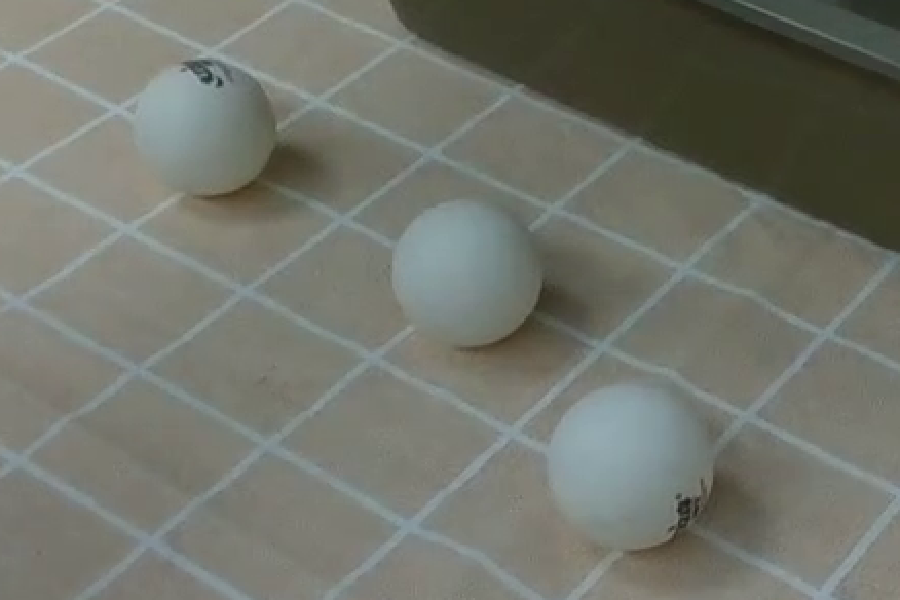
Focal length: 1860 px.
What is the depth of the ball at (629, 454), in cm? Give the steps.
Physical size ≈ 3.9 cm
Opposite edges: (629, 383), (629, 549)
Size in the image = 549 − 383 = 166 px
Distance from the camera = focal length × physical size / size in the image = 1860 × 3.9 / 166 = 43.7 cm
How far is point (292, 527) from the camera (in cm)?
45.6
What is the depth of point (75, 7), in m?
0.630
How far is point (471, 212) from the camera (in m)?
0.496
